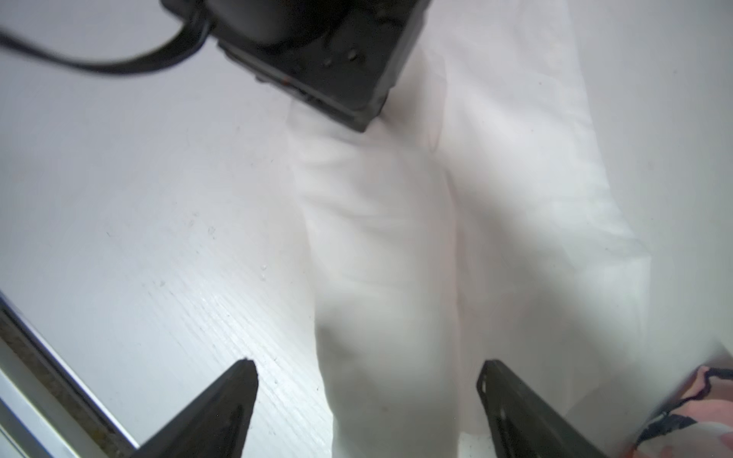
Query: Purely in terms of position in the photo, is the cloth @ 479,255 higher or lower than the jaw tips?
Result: Higher.
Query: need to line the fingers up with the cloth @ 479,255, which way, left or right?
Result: Right.
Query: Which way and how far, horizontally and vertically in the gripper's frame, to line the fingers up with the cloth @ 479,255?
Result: Right by 88mm, down by 22mm.
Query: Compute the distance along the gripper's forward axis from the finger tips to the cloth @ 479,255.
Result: 111mm.
